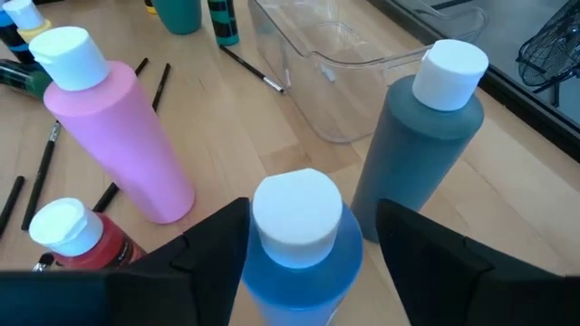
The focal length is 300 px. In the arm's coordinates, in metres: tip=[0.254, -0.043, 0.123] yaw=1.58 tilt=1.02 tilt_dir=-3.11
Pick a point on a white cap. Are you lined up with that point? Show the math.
White cap: at (298, 213)
Spot straight below the gripper: (317, 210)
Error right in the image ≈ -0.006 m
Error up in the image ≈ -0.011 m
Image right, in the arm's axes = (cos(yaw), sin(yaw)) = (cos(1.58), sin(1.58)) = (-0.009, 1.000)
Image up, in the arm's axes = (-sin(yaw), cos(yaw)) = (-1.000, -0.009)
Move = error right × image right + error up × image up = -0.006 × (-0.009, 1.000) + (-0.011) × (-1.000, -0.009) = (0.011, -0.006) m
Goal = tip + move = (0.254, -0.043) + (0.011, -0.006) = (0.265, -0.049) m
Distance to move = √(0.011² + (-0.006)²) = 0.013 m
Lined up (within 0.02 m)? 0.013 < 0.02, so yes
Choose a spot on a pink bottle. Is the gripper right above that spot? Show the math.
Pink bottle: at (119, 146)
Spot straight below the gripper: (317, 210)
Error right in the image ≈ -0.113 m
Error up in the image ≈ 0.063 m
Image right, in the arm's axes = (cos(yaw), sin(yaw)) = (cos(1.58), sin(1.58)) = (-0.009, 1.000)
Image up, in the arm's axes = (-sin(yaw), cos(yaw)) = (-1.000, -0.009)
Move = error right × image right + error up × image up = -0.113 × (-0.009, 1.000) + 0.063 × (-1.000, -0.009) = (-0.062, -0.114) m
Goal = tip + move = (0.254, -0.043) + (-0.062, -0.114) = (0.192, -0.157) m
Distance to move = √((-0.062)² + (-0.114)²) = 0.130 m
Lined up (within 0.02 m)? 0.130 ≥ 0.02, so no
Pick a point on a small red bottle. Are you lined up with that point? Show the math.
Small red bottle: at (73, 237)
Spot straight below the gripper: (317, 210)
Error right in the image ≈ -0.126 m
Error up in the image ≈ 0.011 m, ignoring height (the point only appears below the landing spot because of the viewpoint)
Image right, in the arm's axes = (cos(yaw), sin(yaw)) = (cos(1.58), sin(1.58)) = (-0.009, 1.000)
Image up, in the arm's axes = (-sin(yaw), cos(yaw)) = (-1.000, -0.009)
Move = error right × image right + error up × image up = -0.126 × (-0.009, 1.000) + 0.011 × (-1.000, -0.009) = (-0.010, -0.126) m
Goal = tip + move = (0.254, -0.043) + (-0.010, -0.126) = (0.244, -0.169) m
Distance to move = √((-0.010)² + (-0.126)²) = 0.126 m
Lined up (within 0.02 m)? 0.126 ≥ 0.02, so no
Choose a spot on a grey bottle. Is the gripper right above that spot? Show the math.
Grey bottle: at (421, 154)
Spot straight below the gripper: (317, 210)
Error right in the image ≈ 0.057 m
Error up in the image ≈ 0.043 m
Image right, in the arm's axes = (cos(yaw), sin(yaw)) = (cos(1.58), sin(1.58)) = (-0.009, 1.000)
Image up, in the arm's axes = (-sin(yaw), cos(yaw)) = (-1.000, -0.009)
Move = error right × image right + error up × image up = 0.057 × (-0.009, 1.000) + 0.043 × (-1.000, -0.009) = (-0.044, 0.057) m
Goal = tip + move = (0.254, -0.043) + (-0.044, 0.057) = (0.210, 0.014) m
Distance to move = √((-0.044)² + 0.057²) = 0.072 m
Lined up (within 0.02 m)? 0.072 ≥ 0.02, so no
